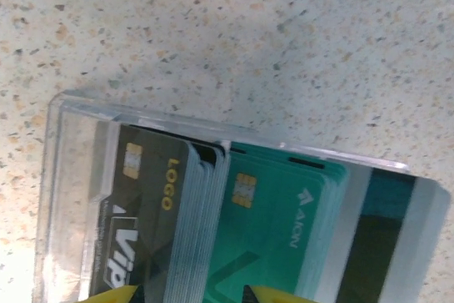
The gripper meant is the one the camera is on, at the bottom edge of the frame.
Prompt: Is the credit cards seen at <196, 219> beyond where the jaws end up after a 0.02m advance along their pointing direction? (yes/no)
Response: no

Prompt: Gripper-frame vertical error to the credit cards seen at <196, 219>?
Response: up 0.022m

